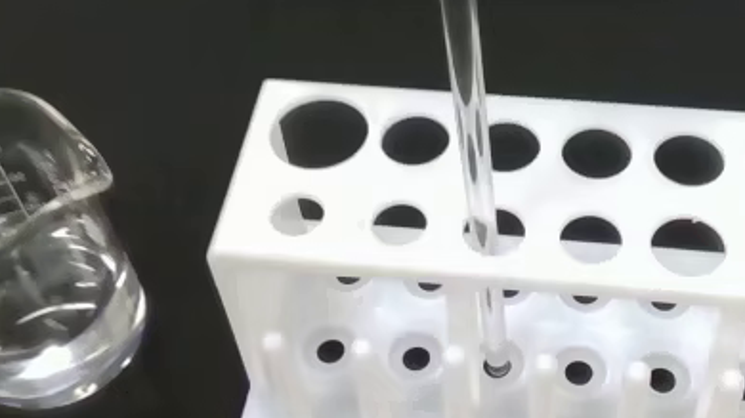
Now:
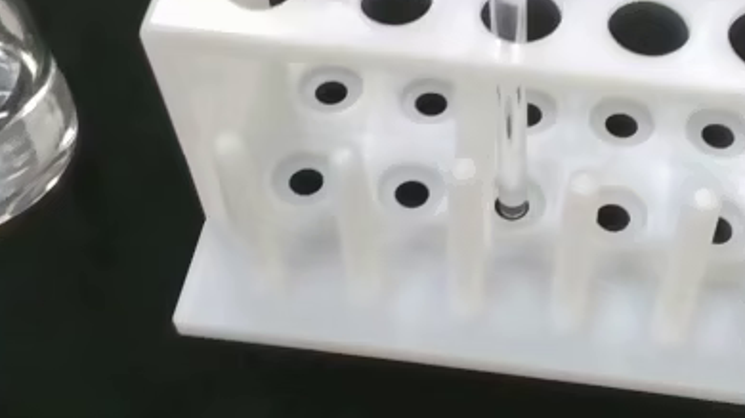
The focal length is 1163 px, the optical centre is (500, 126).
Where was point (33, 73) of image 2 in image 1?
[113, 273]
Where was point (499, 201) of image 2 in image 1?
[486, 362]
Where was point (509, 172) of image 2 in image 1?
[492, 338]
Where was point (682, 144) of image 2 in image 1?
[635, 307]
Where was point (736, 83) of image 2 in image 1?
[655, 282]
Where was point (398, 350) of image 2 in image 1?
out of view
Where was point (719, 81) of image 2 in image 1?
[642, 280]
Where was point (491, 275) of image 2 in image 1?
out of view
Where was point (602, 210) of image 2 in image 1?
[570, 367]
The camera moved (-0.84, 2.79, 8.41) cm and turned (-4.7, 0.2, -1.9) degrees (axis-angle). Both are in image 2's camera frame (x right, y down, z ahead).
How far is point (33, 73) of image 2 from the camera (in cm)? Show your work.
Same point in image 1: (113, 273)
Lens distortion: small
With the camera's turn undone = (113, 273) rotated by (4.7, -0.2, 1.9) degrees = (108, 164)
Parallax in y = 164 - 73 = 91 px
Pixels from centre = 164 - 126 = 38 px
Depth = (focal length * move down - pixels from centre * move ahead) / parallax = (1163 * 2.79 - 38 * 8.41) / 91 = (3244.77 - 319.58) / 91 = 2925.19 / 91 = 32.1 cm
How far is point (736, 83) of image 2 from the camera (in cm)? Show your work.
Same point in image 1: (655, 282)
Lens distortion: small
With the camera's turn undone = (655, 282) rotated by (4.7, -0.2, 1.9) degrees = (646, 191)
Parallax in y = 191 - 83 = 108 px
Pixels from centre = 191 - 126 = 65 px
Depth = (focal length * move down - pixels from centre * move ahead) / parallax = (1163 * 2.79 - 65 * 8.41) / 108 = (3244.77 - 546.65) / 108 = 2698.12 / 108 = 25.0 cm
